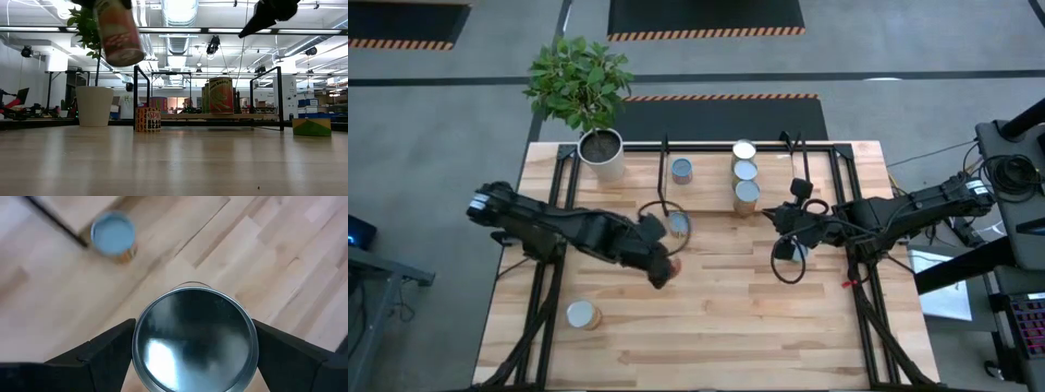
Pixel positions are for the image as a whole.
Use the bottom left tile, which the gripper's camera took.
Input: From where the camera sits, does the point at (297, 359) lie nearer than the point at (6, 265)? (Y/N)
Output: Y.
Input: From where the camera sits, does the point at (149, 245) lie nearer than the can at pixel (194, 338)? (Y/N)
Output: N.
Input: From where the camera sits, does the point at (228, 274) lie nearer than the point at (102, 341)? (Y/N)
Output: N.
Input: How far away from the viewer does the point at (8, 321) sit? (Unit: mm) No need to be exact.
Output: 286
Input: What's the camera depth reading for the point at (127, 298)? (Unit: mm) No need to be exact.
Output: 312
